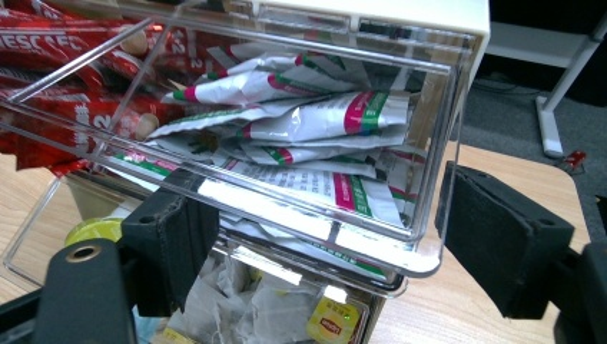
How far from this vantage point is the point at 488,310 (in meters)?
0.285

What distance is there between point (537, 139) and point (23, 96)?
1.830 metres

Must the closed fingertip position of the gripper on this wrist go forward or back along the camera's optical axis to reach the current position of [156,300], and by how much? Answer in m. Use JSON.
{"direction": "back", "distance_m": 0.043}

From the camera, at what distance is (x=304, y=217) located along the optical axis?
0.357 ft

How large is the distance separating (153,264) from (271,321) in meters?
0.159

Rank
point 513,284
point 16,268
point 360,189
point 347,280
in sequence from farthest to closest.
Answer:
point 16,268 > point 360,189 > point 347,280 > point 513,284

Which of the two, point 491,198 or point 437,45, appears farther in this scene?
point 437,45

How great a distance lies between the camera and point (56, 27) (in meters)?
0.161

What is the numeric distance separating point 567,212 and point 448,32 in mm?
380

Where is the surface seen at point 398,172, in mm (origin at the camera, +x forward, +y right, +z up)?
(155, 48, 0)

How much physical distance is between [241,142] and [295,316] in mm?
133

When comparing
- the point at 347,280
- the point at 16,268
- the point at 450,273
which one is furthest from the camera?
the point at 450,273

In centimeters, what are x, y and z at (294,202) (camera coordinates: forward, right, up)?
(11.1, -0.3, -1.1)

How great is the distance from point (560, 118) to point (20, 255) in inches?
82.86

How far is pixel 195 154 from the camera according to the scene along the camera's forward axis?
0.139 m

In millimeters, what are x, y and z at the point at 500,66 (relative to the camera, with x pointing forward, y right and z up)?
(1863, 1191, 634)

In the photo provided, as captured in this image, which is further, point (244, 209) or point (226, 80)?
point (226, 80)

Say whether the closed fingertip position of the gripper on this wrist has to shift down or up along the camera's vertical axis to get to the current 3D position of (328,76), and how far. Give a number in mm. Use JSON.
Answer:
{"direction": "up", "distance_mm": 50}

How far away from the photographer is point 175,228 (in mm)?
72

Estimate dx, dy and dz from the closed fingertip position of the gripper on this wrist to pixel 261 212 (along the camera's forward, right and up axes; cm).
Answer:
(-0.3, -2.4, -0.8)

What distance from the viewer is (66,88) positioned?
0.142 metres

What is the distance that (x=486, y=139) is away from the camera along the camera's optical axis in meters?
1.471

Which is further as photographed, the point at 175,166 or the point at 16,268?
the point at 16,268

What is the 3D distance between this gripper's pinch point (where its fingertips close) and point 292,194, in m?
0.013

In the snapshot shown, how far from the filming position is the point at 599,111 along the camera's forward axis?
1662 millimetres

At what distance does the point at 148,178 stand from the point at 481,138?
165.0 centimetres

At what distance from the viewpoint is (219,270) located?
0.229 metres
